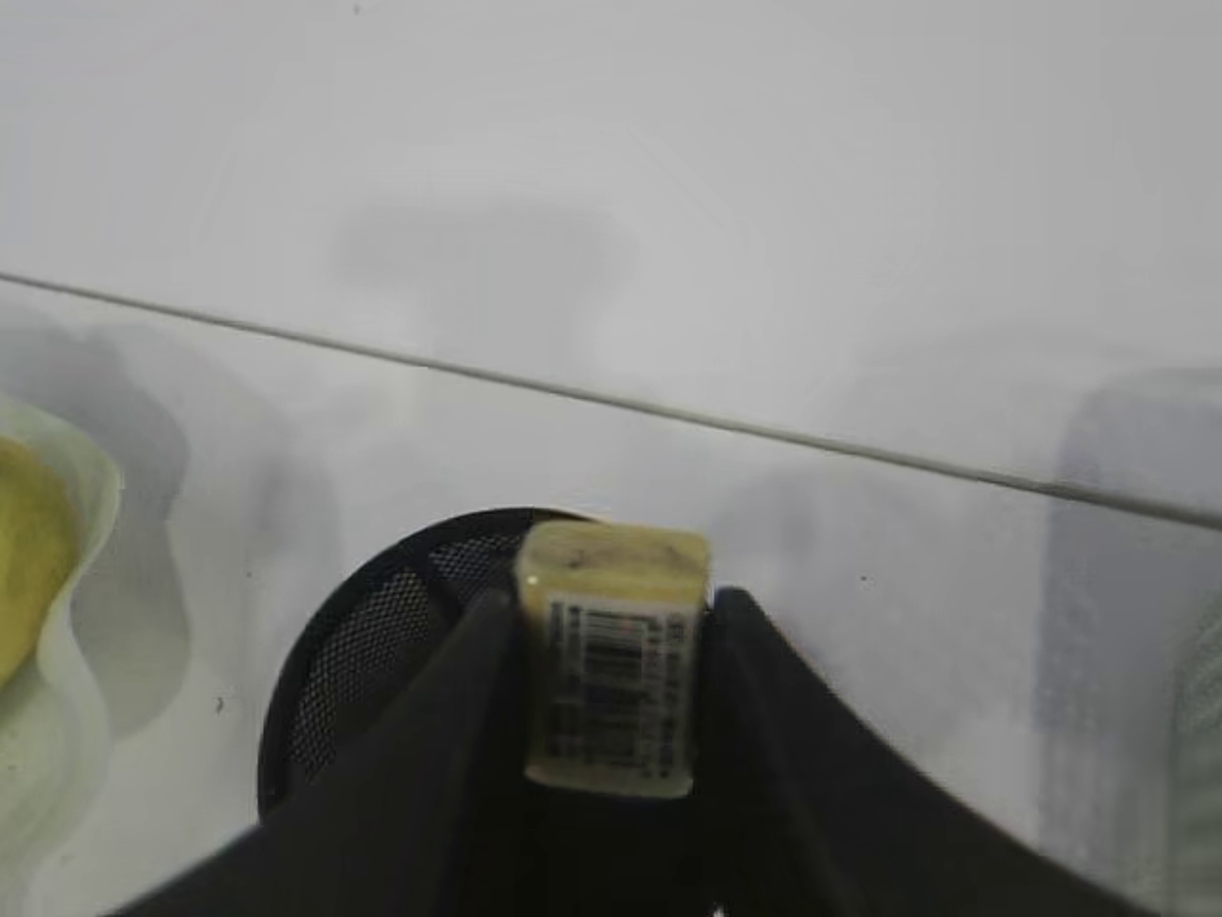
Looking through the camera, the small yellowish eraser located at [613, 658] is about 10.9 cm away.
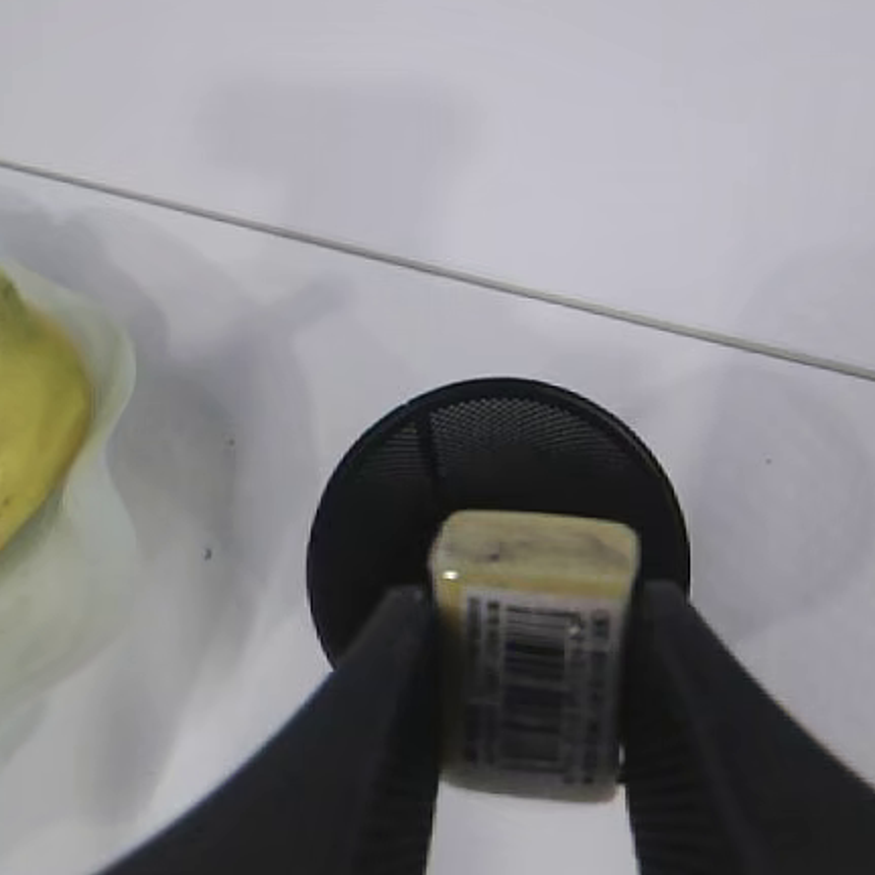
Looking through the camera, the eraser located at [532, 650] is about 10.7 cm away.
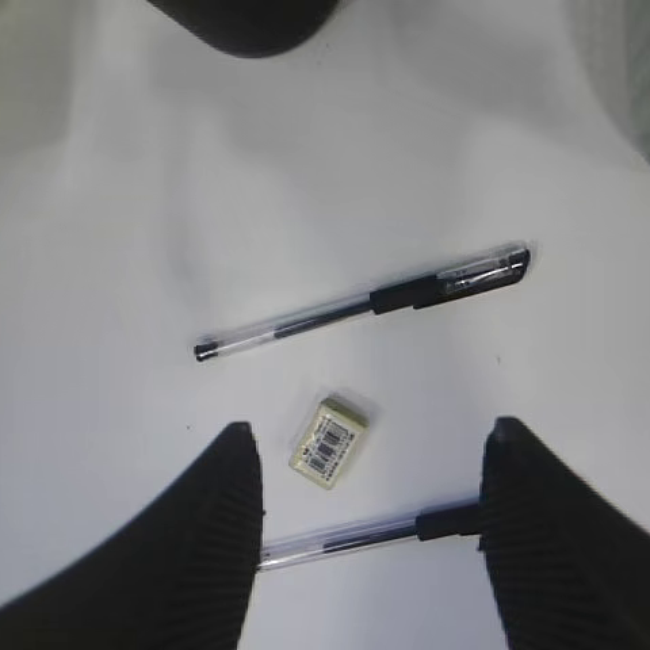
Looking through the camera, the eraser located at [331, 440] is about 28.3 cm away.
